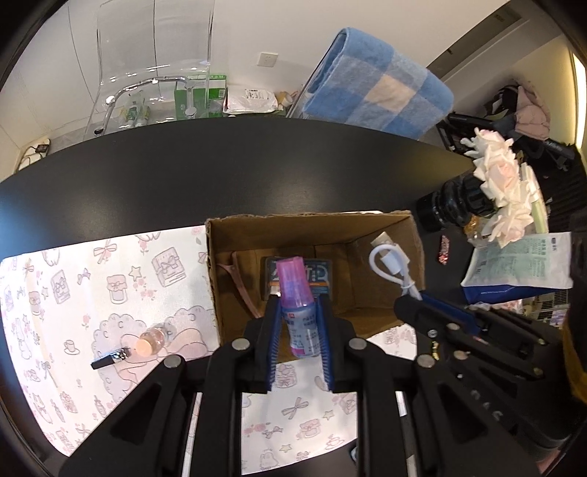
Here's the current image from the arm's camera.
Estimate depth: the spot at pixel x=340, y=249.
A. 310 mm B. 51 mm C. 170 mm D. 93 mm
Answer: A
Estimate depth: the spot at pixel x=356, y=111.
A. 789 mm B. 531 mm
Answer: B
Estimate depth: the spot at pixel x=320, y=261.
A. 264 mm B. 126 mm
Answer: A
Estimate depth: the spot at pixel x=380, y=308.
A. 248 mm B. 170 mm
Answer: A
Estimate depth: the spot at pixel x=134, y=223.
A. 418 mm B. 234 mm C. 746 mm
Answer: B
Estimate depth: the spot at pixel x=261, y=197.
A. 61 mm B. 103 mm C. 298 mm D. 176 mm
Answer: C
